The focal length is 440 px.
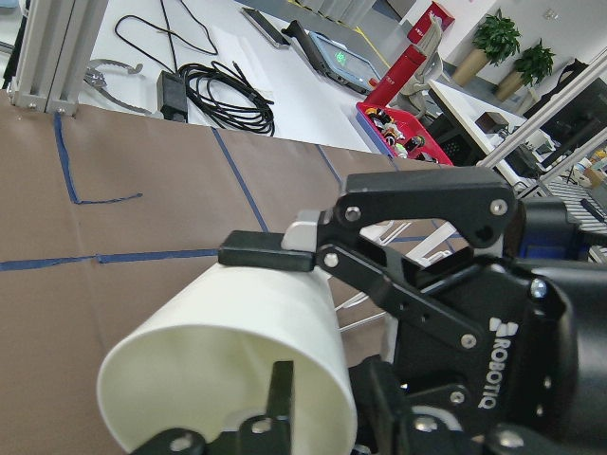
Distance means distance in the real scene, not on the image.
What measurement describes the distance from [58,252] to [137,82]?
466 millimetres

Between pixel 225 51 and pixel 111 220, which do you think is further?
pixel 225 51

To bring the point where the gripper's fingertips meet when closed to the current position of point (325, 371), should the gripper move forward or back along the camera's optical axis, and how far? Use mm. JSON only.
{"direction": "back", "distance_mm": 25}

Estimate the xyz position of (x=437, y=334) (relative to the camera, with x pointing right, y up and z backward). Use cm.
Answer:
(4.8, -3.8, -16.1)

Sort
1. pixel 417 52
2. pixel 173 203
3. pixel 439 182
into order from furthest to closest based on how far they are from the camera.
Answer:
pixel 417 52 → pixel 173 203 → pixel 439 182

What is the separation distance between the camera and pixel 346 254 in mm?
158

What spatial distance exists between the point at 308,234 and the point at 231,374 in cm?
6.7

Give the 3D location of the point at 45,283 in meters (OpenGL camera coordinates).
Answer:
(-0.241, -0.050, -0.406)

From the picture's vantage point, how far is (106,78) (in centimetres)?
75.2

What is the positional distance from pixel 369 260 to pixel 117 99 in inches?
27.69

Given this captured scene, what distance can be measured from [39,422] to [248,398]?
0.25m

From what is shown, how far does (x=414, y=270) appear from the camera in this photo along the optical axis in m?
0.18

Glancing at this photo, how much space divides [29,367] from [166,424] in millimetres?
253

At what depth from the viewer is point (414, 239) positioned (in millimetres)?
868

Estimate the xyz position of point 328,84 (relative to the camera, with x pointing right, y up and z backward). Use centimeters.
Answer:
(6.8, 43.2, -131.2)

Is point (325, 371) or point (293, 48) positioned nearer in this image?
point (325, 371)

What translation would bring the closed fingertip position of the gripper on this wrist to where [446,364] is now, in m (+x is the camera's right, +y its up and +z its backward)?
(0.041, 0.006, -0.008)

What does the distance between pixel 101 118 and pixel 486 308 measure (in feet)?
1.84

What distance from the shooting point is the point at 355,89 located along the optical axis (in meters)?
1.38

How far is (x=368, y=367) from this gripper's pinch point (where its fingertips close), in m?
0.01

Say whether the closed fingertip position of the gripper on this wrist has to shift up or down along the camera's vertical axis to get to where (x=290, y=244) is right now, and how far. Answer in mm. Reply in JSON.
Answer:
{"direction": "up", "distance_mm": 52}

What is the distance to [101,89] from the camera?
2.359 feet

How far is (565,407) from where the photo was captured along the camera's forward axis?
13.5 cm

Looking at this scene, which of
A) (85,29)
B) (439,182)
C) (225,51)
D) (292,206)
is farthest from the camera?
(225,51)

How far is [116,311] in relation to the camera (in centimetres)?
42.8

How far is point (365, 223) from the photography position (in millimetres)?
156

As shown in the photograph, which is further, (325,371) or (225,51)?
(225,51)
